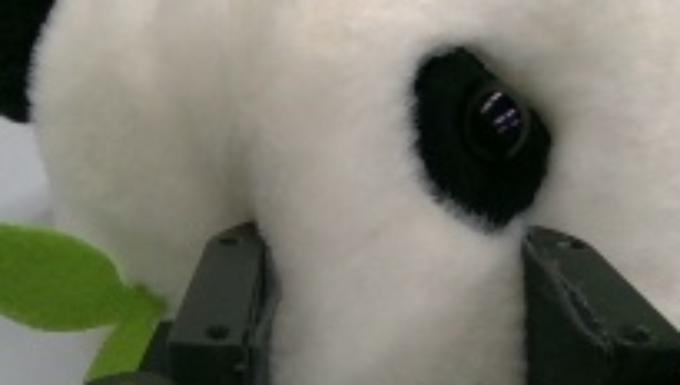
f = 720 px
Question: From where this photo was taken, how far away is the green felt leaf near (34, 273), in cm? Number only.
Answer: 12.8

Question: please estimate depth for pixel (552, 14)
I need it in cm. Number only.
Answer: 11.6

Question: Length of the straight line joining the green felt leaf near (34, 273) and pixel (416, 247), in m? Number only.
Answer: 0.070

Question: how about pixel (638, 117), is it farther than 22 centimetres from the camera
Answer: no

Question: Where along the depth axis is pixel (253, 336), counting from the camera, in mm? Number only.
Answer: 78

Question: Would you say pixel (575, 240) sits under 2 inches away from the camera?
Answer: no

